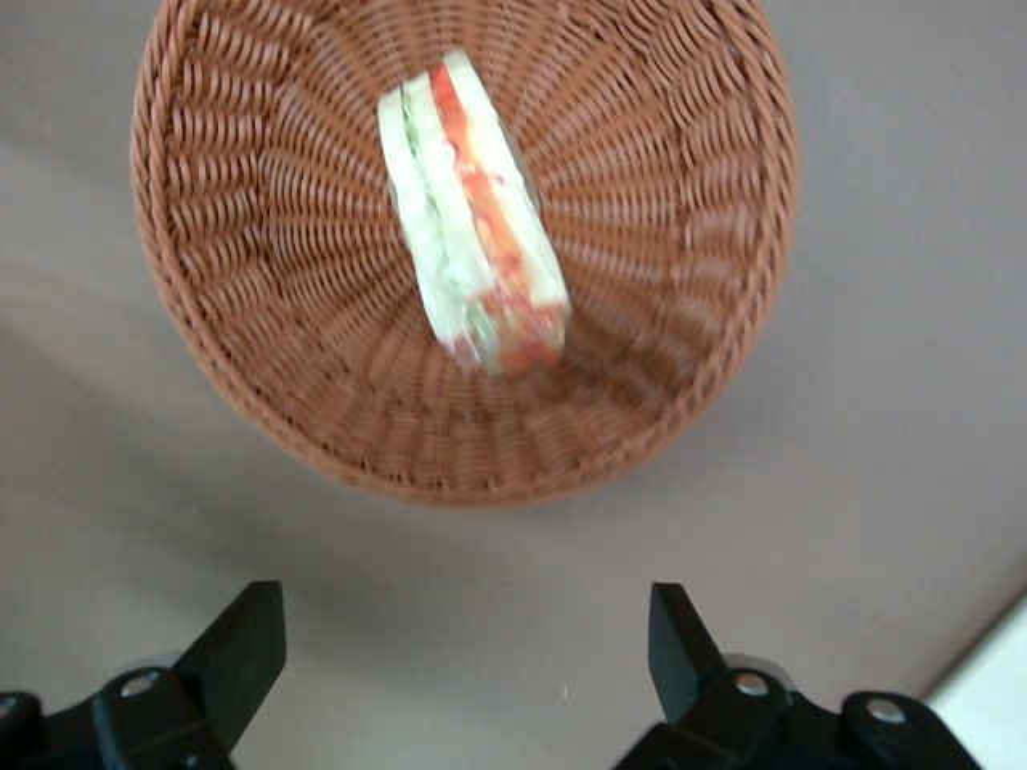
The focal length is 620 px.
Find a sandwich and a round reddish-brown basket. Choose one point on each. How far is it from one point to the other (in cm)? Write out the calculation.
Sandwich: pixel (474, 223), depth: about 22.2 cm
Round reddish-brown basket: pixel (320, 417), depth: about 32.4 cm
Difference in the image plane: about 11.4 cm
Depth difference = 32.4 - 22.2 = 10.2 cm
Total distance = sqrt(difference in the image plane^2 + depth difference^2) = sqrt(11.4^2 + 10.2^2) = 15.3 cm
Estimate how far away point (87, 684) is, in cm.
45.1
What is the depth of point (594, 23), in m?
0.283
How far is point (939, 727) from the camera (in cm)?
9.4
